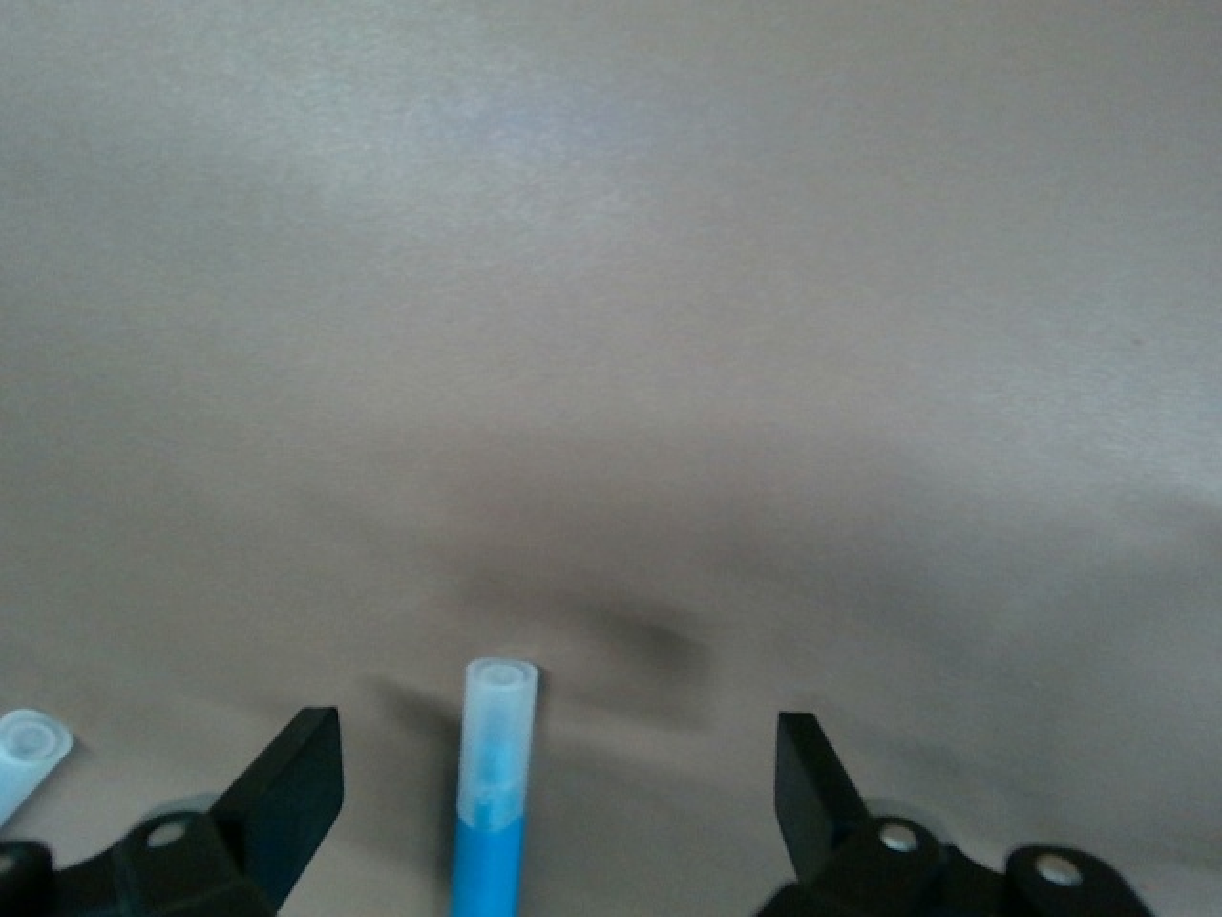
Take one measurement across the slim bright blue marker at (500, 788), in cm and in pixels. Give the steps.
Actual span ≈ 1.6 cm
Edge pixels: (457, 785), (525, 790)
Span in pixels = √((525 - 457)² + (790 - 785)²) = 68 px
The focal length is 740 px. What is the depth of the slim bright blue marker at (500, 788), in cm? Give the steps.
Depth = focal length × actual span / span in pixels = 740 × 1.6 / 68 = 17.4 cm
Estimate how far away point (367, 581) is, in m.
0.165
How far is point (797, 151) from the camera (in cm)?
14.9
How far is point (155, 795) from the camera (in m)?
0.175
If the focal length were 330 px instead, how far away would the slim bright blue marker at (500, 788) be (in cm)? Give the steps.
Depth = focal length × actual span / span in pixels = 330 × 1.6 / 68 = 7.8 cm
